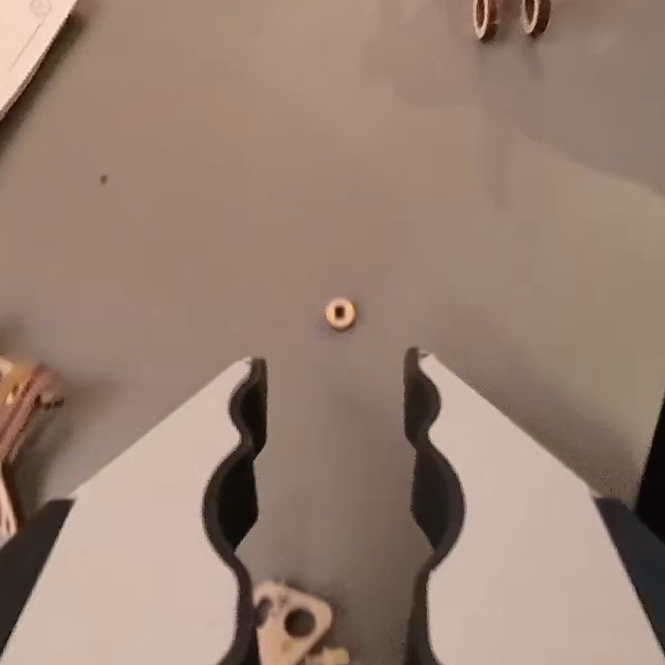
Operator: the camera and the spot at pixel (x=521, y=324) less than 0.09 m apart?
A) Yes
B) No
Robot: B) No
Operator: how far past the spot at pixel (x=589, y=663) is the spot at pixel (x=593, y=130), depth-wise
A) 0.289 m
B) 0.138 m
Robot: B) 0.138 m
Operator: How far from the camera would you say the spot at pixel (x=532, y=495) is?
A) 0.091 m
B) 0.172 m
Robot: A) 0.091 m
Operator: Quick one: depth of the spot at pixel (x=297, y=658)?
A) 0.262 m
B) 0.096 m
C) 0.159 m
Robot: C) 0.159 m
Operator: Depth of the spot at pixel (x=537, y=361) from the viewer?
A) 0.184 m
B) 0.337 m
C) 1.131 m
D) 0.618 m
Robot: A) 0.184 m
